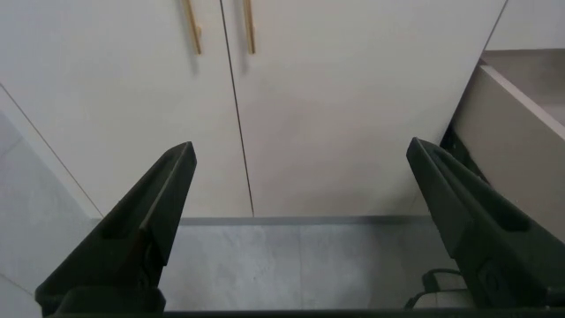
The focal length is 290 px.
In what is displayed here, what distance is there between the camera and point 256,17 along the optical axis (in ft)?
1.375

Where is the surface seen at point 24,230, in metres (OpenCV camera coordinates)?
(-0.526, 0.140, 0.574)

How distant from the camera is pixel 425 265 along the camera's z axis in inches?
31.24

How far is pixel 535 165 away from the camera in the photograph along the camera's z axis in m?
0.401

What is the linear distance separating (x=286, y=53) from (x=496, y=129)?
0.369 meters

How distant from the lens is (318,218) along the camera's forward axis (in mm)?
901

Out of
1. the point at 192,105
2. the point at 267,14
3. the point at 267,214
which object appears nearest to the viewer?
the point at 267,14

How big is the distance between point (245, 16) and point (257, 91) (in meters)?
0.134

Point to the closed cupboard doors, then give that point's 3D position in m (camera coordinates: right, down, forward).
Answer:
(264,88), at (-0.032, -0.129, 0.504)

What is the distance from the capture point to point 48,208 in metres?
0.632

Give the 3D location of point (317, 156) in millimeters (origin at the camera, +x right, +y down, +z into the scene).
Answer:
(75, -12, 625)

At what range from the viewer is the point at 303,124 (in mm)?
561

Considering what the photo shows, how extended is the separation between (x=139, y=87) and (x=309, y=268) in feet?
2.026

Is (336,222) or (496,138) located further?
(336,222)

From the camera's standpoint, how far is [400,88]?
50.9 centimetres

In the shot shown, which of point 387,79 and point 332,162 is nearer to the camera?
point 387,79

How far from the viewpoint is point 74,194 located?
0.695m

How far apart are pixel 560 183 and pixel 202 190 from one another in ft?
2.125
